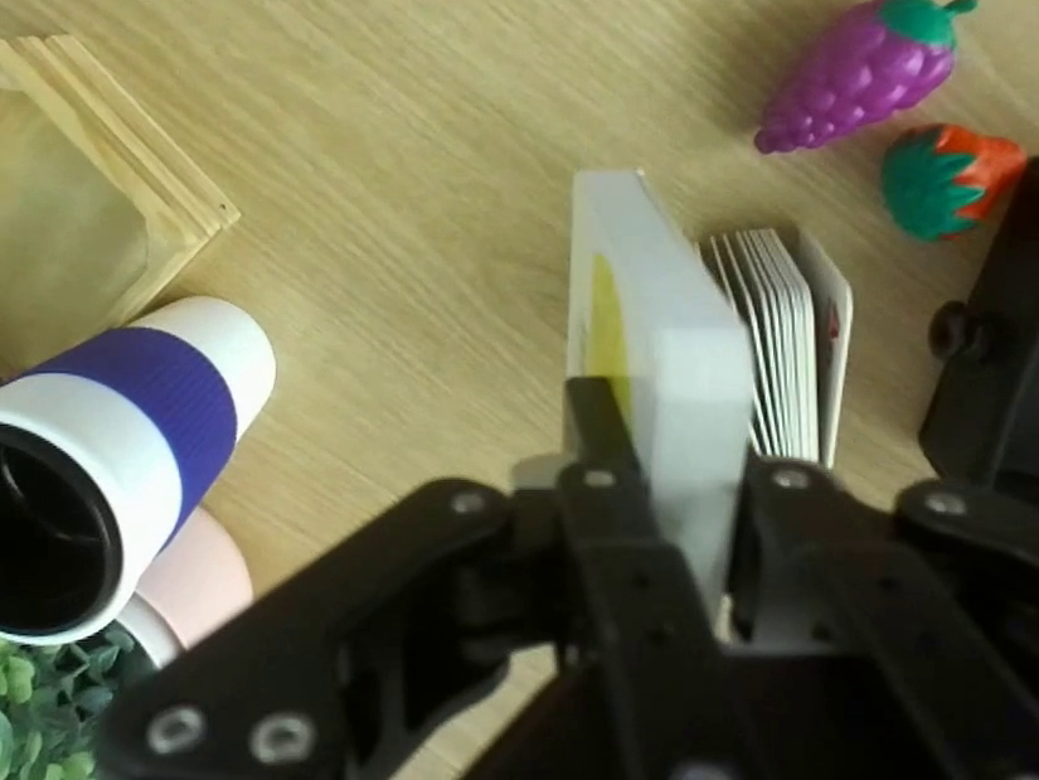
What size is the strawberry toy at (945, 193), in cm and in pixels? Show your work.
Physical span ≈ 4.2 cm
Opposite edges: (933, 241), (963, 129)
Span in the image = √((963 - 933)² + (241 - 129)²) = 116 px
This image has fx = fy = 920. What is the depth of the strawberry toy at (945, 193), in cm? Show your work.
Distance from the camera = focal length × physical span / span in the image = 920 × 4.2 / 116 = 33.3 cm
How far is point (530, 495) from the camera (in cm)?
13.3
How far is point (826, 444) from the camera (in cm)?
31.6
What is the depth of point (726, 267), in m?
0.36
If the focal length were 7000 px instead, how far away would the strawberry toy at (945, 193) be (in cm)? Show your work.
Distance from the camera = focal length × physical span / span in the image = 7000 × 4.2 / 116 = 253.4 cm
